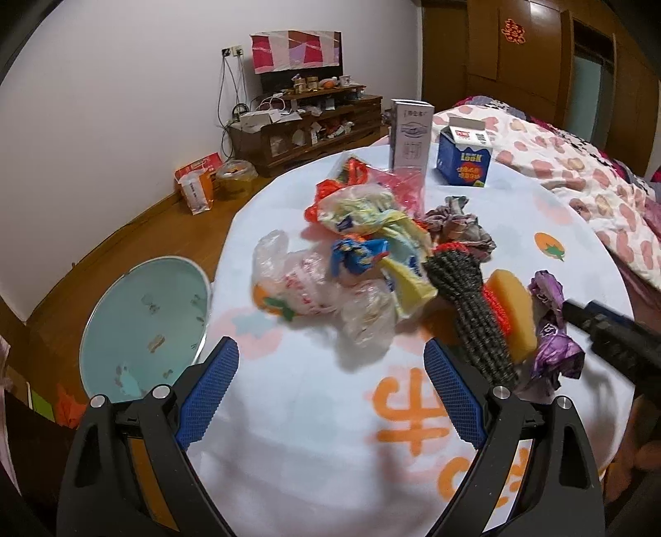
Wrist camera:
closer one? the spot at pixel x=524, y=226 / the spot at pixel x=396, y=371 The spot at pixel x=396, y=371, I think.
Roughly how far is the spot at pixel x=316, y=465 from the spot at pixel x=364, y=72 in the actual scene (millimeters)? Around 3343 millimeters.
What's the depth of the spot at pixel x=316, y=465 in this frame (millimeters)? It's about 128 millimeters away.
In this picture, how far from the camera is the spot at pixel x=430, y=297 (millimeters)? The spot at pixel x=430, y=297 sits about 180 millimeters away.
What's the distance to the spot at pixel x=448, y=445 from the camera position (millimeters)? Estimated at 127 millimeters.
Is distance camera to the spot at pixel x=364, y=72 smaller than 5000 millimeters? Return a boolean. True
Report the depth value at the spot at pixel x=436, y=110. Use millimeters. Close to 3267 millimeters.
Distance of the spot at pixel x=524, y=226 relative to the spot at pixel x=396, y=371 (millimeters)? Close to 289 millimeters.
